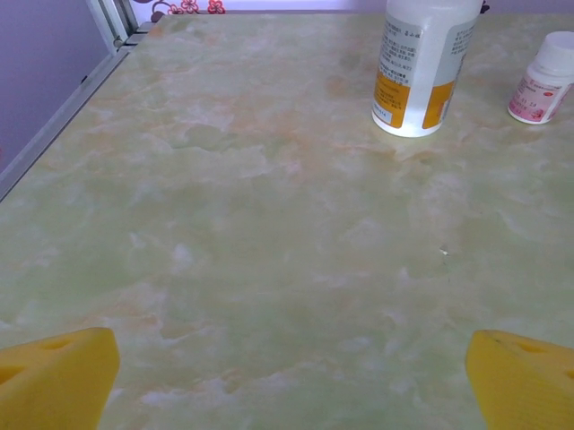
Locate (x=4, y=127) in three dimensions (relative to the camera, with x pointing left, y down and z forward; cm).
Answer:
(24.4, -7.5, 30.1)

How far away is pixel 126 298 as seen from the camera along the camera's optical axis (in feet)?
0.580

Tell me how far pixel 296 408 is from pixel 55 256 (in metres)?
0.155

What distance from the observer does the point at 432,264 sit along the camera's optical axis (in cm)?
17.8

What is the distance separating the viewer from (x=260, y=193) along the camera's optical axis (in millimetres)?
216

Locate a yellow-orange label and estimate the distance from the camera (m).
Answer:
[392,97], 0.224 m

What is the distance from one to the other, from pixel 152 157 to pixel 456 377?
220mm

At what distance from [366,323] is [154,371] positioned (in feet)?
0.317

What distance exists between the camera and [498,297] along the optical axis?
0.540 ft

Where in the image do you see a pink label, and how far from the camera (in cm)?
[543,81], 21.9 cm

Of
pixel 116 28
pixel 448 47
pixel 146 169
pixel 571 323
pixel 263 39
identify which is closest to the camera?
pixel 571 323

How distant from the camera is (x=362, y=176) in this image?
0.720ft

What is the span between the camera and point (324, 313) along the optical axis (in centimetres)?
16.5

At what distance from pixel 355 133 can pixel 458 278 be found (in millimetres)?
120

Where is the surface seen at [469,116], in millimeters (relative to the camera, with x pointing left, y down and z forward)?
(-131, -70, 250)

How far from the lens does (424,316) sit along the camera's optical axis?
0.529 feet

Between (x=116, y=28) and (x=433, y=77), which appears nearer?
(x=433, y=77)

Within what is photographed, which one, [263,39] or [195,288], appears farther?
[263,39]

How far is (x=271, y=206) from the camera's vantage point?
21.0 centimetres
